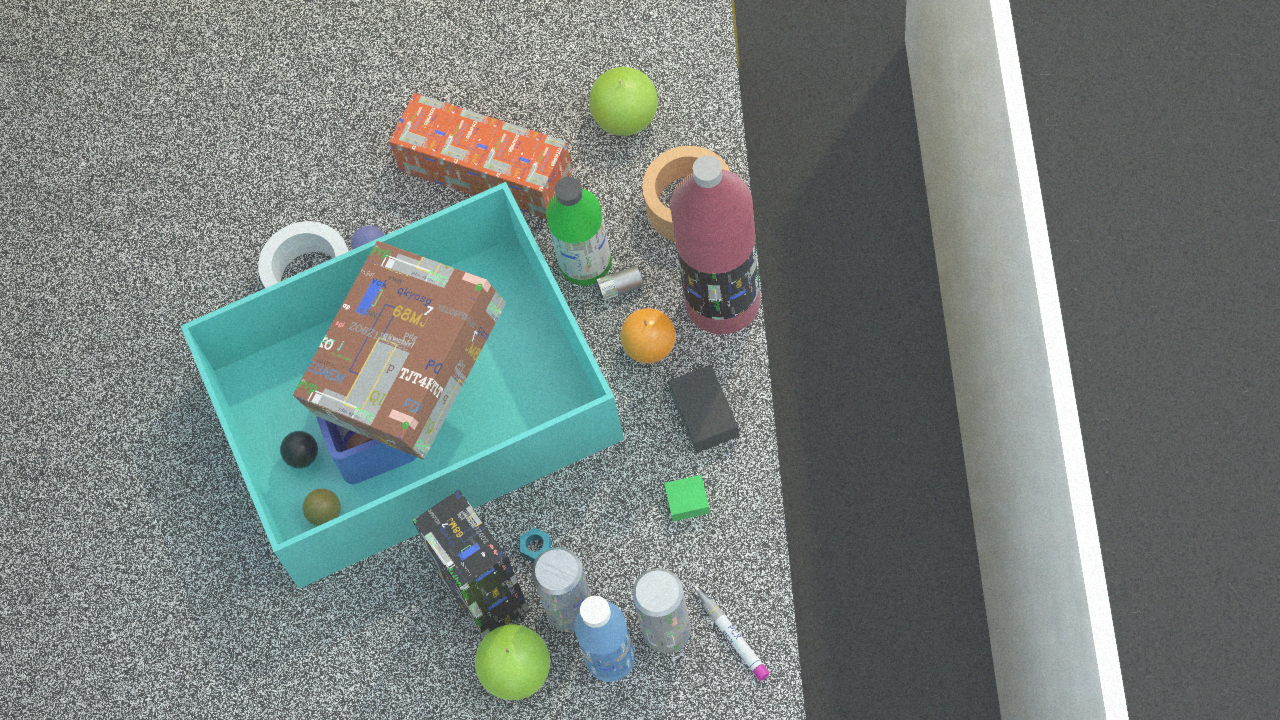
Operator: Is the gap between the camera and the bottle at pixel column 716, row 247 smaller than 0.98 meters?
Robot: Nope.
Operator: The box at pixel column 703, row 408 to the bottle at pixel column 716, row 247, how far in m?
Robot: 0.22
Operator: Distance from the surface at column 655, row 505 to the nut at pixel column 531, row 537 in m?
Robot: 0.14
